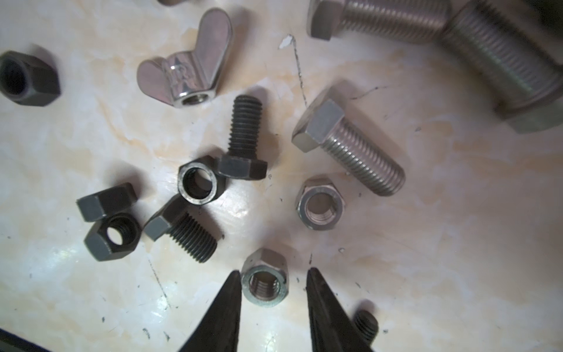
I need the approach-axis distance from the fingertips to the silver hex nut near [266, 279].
1 cm forward.
